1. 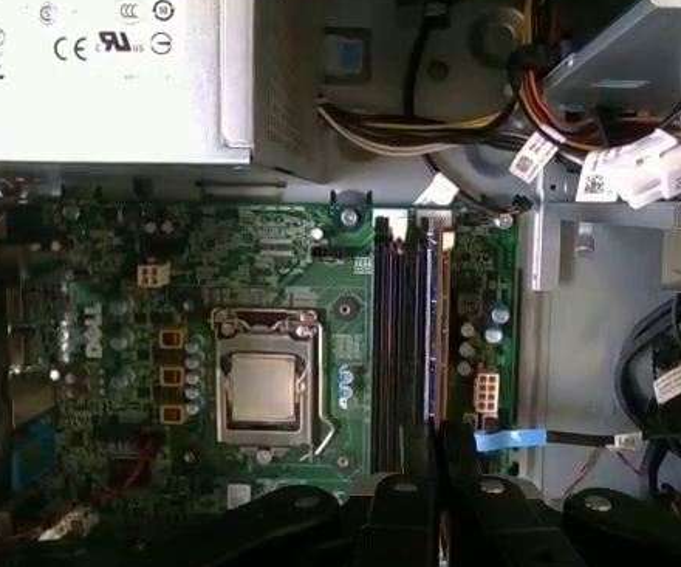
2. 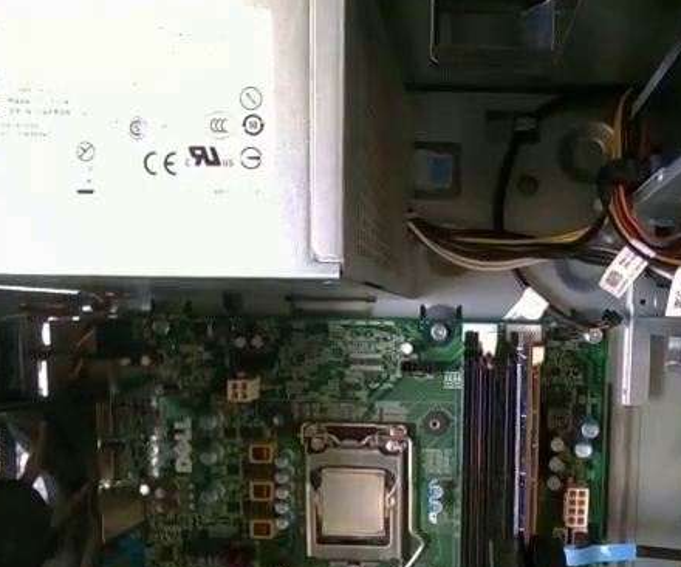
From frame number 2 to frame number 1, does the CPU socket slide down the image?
No.
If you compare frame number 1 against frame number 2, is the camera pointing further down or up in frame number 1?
Down.
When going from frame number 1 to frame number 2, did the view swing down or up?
Up.
